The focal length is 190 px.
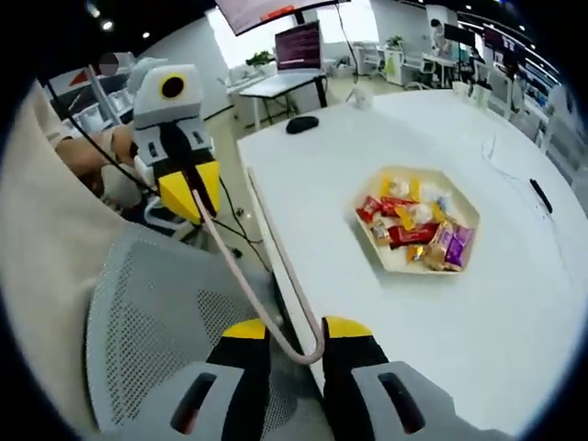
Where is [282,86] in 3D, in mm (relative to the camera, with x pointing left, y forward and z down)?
(54, 576, -518)

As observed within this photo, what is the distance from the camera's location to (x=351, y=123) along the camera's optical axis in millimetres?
476

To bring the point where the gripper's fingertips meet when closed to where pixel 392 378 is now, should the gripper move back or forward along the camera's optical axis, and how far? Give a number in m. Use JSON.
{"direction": "back", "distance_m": 0.083}

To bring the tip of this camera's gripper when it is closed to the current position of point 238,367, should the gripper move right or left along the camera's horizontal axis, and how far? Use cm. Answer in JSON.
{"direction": "left", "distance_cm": 3.3}

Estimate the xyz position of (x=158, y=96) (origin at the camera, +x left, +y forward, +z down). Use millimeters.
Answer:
(132, 117, -125)

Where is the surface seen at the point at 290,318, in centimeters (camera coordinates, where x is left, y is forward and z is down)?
(0.8, 23.6, 11.9)

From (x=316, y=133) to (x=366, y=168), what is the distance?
0.202m

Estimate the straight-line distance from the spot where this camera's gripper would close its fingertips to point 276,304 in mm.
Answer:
146

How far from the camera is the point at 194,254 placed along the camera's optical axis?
0.200 m

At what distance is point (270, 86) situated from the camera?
0.621 m

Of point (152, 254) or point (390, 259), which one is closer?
point (152, 254)

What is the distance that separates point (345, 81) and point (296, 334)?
173.39 inches

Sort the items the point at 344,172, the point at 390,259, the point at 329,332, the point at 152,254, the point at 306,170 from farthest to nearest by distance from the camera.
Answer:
the point at 306,170 > the point at 344,172 > the point at 390,259 > the point at 152,254 > the point at 329,332

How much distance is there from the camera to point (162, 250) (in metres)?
0.163

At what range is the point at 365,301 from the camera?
0.223 meters

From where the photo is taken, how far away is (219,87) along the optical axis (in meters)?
3.059

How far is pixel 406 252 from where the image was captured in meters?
0.237

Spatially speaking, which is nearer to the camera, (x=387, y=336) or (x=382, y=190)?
(x=387, y=336)

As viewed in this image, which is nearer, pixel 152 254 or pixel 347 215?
pixel 152 254

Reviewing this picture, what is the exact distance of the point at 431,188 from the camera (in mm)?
280

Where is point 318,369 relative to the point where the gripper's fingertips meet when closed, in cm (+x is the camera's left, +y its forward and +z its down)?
(-1.4, 5.9, 11.5)

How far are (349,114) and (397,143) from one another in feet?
0.707

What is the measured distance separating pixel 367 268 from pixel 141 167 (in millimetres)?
285

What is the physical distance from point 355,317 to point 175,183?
0.237m

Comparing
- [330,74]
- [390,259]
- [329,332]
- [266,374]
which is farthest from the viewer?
[330,74]

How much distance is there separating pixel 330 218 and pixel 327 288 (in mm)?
115

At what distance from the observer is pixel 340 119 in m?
0.504
